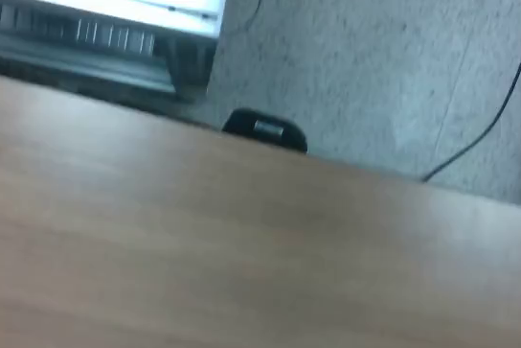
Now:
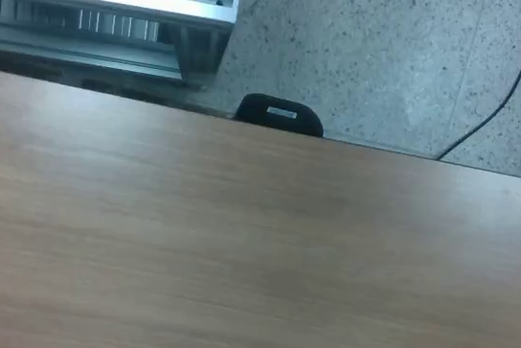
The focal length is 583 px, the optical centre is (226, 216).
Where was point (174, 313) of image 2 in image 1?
[157, 319]
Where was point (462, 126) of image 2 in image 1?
[447, 149]
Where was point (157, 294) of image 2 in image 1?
[140, 300]
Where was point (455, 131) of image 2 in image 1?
[441, 154]
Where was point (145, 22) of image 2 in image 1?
[141, 35]
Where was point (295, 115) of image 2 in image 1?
[281, 131]
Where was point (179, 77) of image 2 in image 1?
[172, 89]
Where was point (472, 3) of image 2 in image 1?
[462, 29]
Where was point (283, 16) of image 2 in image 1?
[277, 35]
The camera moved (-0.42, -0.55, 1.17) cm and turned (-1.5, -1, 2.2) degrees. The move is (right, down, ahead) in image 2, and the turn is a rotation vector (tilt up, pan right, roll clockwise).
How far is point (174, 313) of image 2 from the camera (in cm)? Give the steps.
In image 1: (157, 319)
Lens distortion: small
Without the rotation = (157, 319) rotated by (1.5, 1, -2.2) degrees = (171, 306)
Parallax in y = 306 - 313 = -7 px, too small to triangulate
Depth ≈ 58.8 cm
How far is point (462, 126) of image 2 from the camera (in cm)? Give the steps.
In image 1: (447, 149)
Lens distortion: small
Without the rotation = (447, 149) rotated by (1.5, 1, -2.2) degrees = (456, 124)
Parallax in x = 456 - 462 = -6 px, too small to triangulate
Depth ≈ 129.8 cm
